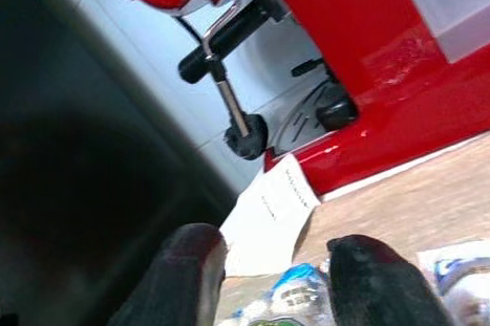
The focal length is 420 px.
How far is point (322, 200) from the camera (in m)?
0.35
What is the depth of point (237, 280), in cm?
34.3
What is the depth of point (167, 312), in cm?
6.4
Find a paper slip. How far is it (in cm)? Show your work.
Position in the image: (264, 223)
Edges: (242, 276), (296, 160)
Size in pixels = sqrt((296 - 242)^2 + (276 - 160)^2) = 128 px
Physical size: about 10.7 cm
Depth = focal length * physical size / size in pixels = 420 * 10.7 / 128 = 35.1 cm
